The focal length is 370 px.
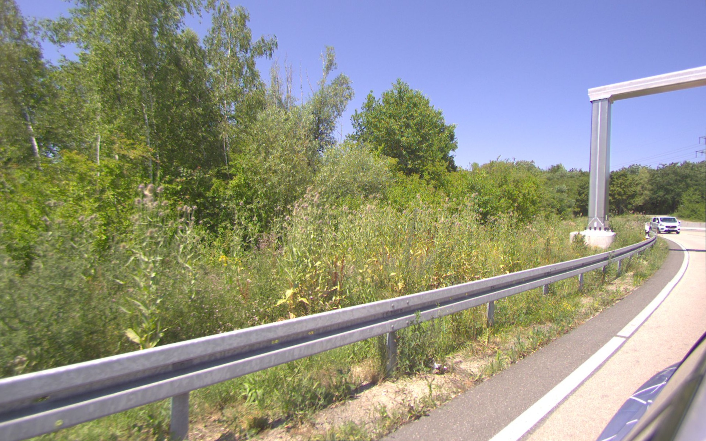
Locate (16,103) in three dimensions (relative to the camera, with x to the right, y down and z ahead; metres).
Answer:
(-9.42, -3.10, 10.36)

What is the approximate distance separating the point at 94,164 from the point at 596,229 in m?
20.9

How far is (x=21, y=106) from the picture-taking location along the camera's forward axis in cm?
1030

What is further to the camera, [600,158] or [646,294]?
[600,158]

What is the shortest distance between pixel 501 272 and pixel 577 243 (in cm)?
971

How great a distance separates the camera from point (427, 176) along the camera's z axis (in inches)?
791

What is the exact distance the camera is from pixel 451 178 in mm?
20855

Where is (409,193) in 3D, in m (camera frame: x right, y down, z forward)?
(2.92, -1.08, 17.46)

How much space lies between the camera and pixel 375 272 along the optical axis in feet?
25.4

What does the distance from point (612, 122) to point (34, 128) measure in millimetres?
23084

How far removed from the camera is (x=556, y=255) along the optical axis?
38.3ft

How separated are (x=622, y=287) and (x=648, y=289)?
0.68 m

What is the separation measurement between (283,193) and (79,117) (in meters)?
7.48

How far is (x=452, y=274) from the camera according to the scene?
7.56 meters

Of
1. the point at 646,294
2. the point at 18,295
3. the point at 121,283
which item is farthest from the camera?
the point at 646,294

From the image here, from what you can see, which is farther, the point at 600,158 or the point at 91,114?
the point at 600,158

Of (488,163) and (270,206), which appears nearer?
(270,206)

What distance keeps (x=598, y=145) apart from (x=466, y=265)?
15143 mm

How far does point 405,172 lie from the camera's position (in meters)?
20.4

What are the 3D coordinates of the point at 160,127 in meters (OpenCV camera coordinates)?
(-6.38, -2.91, 12.42)

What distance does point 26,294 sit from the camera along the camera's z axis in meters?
4.56

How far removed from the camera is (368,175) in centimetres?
1577

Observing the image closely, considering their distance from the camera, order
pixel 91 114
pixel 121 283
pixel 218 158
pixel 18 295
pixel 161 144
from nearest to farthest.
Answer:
pixel 18 295 < pixel 121 283 < pixel 91 114 < pixel 161 144 < pixel 218 158
